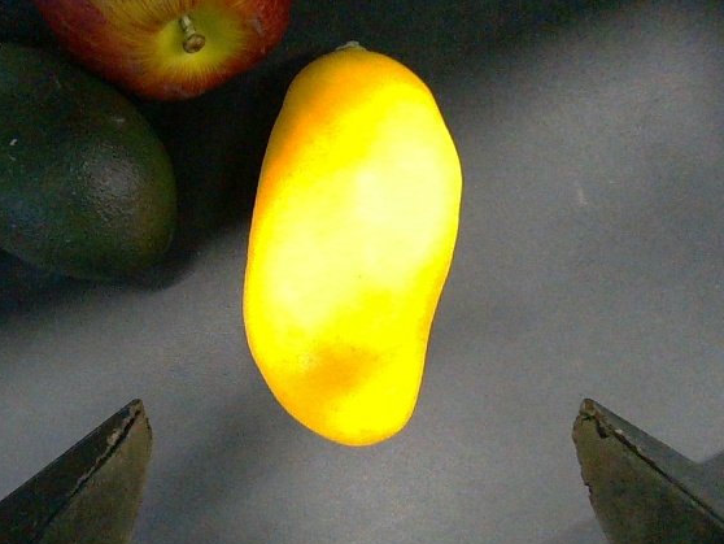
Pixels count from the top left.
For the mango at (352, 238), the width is 5.9 centimetres.
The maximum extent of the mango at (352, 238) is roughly 11.2 centimetres.
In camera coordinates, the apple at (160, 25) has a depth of 14.0 centimetres.
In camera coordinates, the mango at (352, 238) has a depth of 13.5 centimetres.
